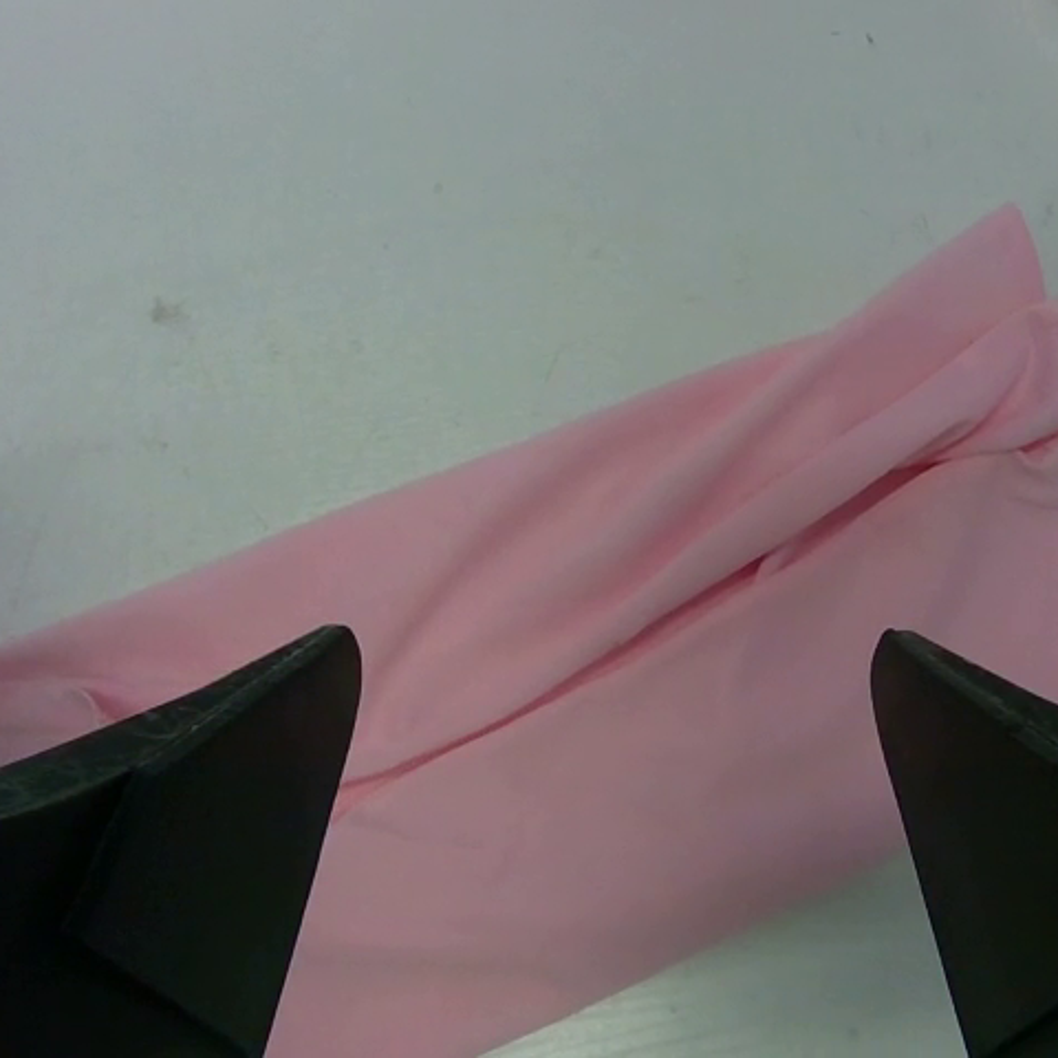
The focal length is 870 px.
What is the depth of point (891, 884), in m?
0.326
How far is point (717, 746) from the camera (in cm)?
33.8
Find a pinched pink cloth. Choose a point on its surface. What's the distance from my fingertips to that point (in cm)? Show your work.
Where the fingertips would meet: pixel (597, 635), depth ≈ 14.9 cm
Pinched pink cloth: pixel (616, 618), depth ≈ 35.0 cm
Forward = object depth − fingertip depth = 35.0 − 14.9 = 20.1 cm
Right of the fingertips ≈ 0.3 cm
Down from the fingertips ≈ 1.8 cm
Distance = √(forward² + right² + down²) = √(20.1² + 0.3² + 1.8²) = 20.2 cm
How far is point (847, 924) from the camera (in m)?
0.323
